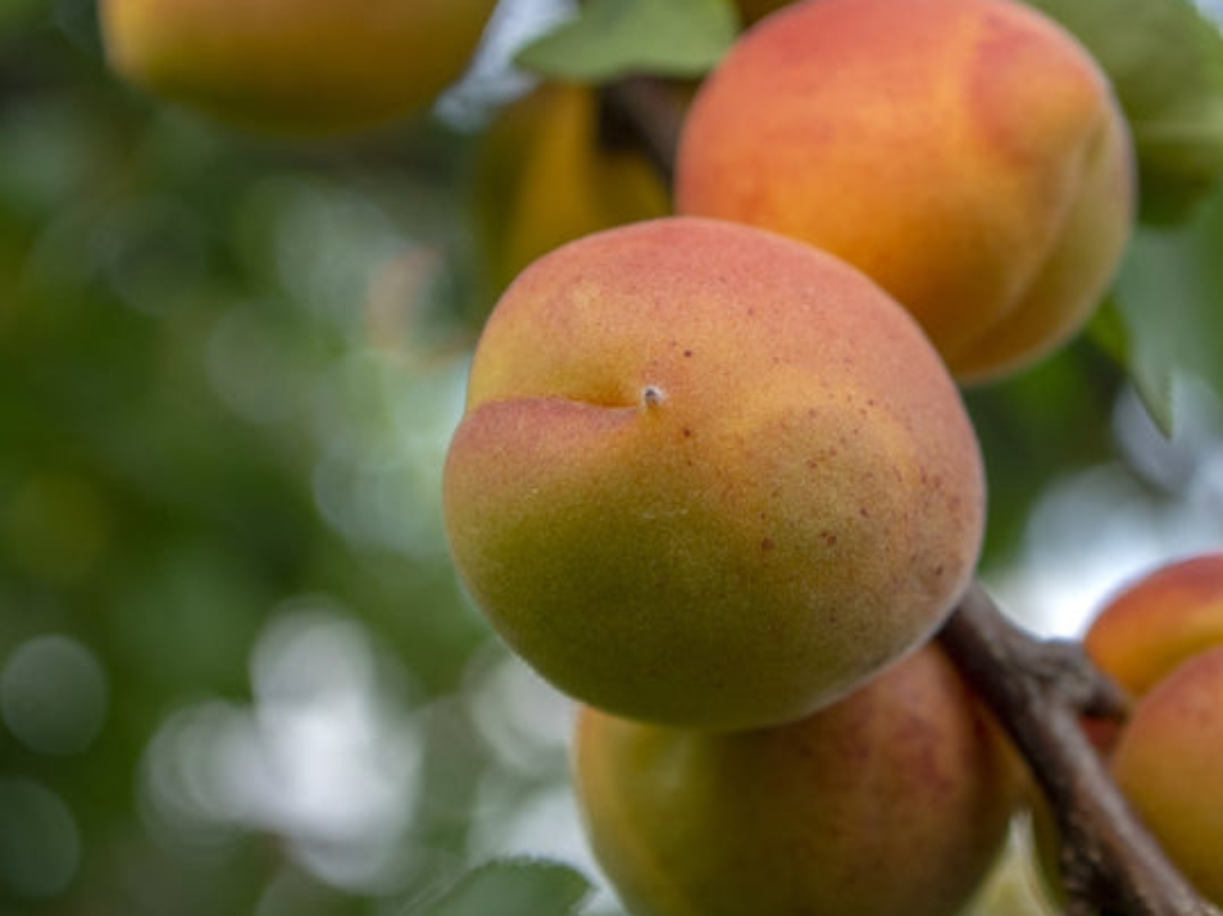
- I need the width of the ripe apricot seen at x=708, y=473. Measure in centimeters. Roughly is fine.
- 5 centimeters
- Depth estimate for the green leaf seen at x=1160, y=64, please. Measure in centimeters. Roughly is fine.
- 35 centimeters
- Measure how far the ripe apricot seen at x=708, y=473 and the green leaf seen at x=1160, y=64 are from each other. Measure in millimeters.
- 97 millimeters
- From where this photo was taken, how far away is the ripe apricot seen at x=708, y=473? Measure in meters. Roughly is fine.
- 0.27 meters
